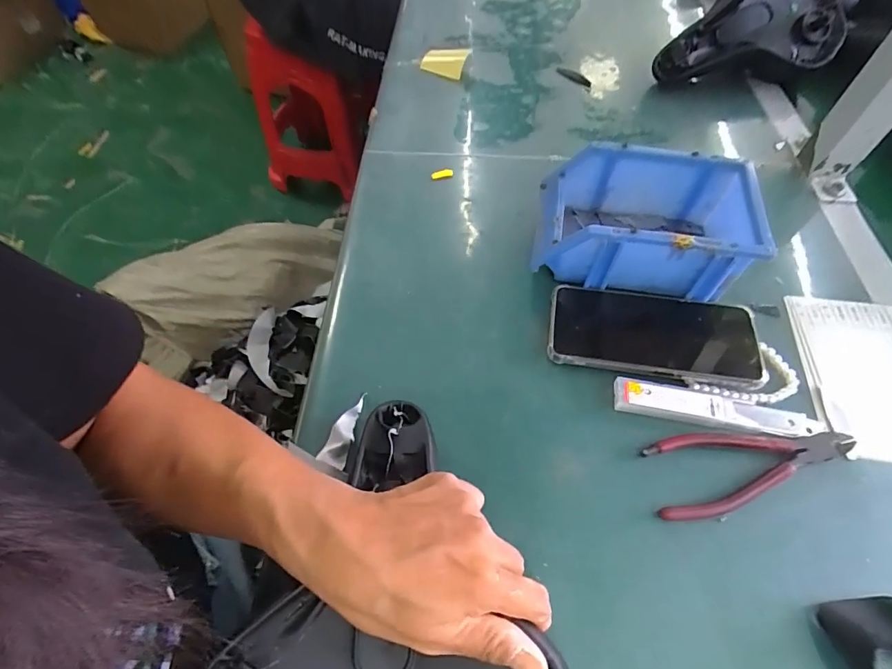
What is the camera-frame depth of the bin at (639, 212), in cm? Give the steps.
Edges: (538, 218), (776, 248)
Physical size across the line of sight ≈ 21.6 cm
Size in pixels = sqrt((776 - 538)^2 + (248 - 218)^2) = 240 px
Focal length ≈ 450 px
Depth = focal length * physical size / size in pixels = 450 * 21.6 / 240 = 40.5 cm
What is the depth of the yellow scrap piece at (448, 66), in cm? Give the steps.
Edges: (419, 63), (465, 63)
Physical size across the line of sight ≈ 6.4 cm
Size in pixels = 465 - 419 = 46 px
Depth = focal length * physical size / size in pixels = 450 * 6.4 / 46 = 62.6 cm
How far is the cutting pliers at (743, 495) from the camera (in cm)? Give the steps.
Edges: (640, 455), (846, 435)
Physical size across the line of sight ≈ 14.8 cm
Size in pixels = sqrt((846 - 640)^2 + (455 - 435)^2) = 207 px
Depth = focal length * physical size / size in pixels = 450 * 14.8 / 207 = 32.2 cm
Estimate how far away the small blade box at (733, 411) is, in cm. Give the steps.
Edges: (613, 391), (827, 430)
Physical size across the line of sight ≈ 16.6 cm
Size in pixels = sqrt((827 - 613)^2 + (430 - 391)^2) = 218 px
Depth = focal length * physical size / size in pixels = 450 * 16.6 / 218 = 34.3 cm
